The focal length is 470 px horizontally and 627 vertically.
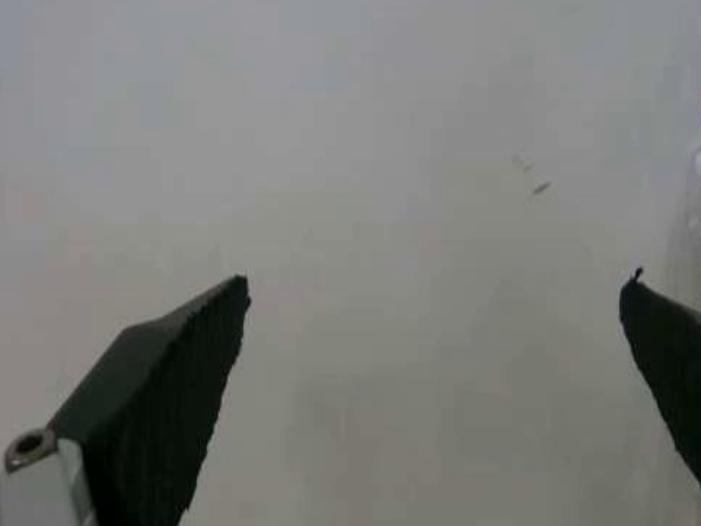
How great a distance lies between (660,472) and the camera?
0.359 metres

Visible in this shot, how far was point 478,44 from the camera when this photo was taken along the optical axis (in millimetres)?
305

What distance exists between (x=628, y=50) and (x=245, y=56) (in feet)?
0.819

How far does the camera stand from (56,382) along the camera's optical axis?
36.6 centimetres

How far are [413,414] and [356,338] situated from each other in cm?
6.4

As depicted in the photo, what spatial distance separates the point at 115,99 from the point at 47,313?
0.129 metres

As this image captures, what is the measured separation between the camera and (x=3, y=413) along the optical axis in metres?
0.373

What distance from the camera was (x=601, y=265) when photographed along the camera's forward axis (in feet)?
1.084

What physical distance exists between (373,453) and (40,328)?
9.96 inches

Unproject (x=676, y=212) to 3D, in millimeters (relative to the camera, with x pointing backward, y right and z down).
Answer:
(-320, 234, -28)

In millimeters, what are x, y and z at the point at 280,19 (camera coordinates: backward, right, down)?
(-307, -42, -114)

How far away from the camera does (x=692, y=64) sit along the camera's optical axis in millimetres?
301

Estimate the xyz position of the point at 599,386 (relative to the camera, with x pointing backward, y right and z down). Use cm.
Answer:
(-34.9, 19.4, 7.2)

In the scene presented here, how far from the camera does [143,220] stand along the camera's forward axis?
1.108 ft

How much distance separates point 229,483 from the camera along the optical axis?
0.380 m

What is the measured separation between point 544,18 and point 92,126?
11.70 inches

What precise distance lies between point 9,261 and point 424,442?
31.2cm

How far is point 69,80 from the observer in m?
0.321
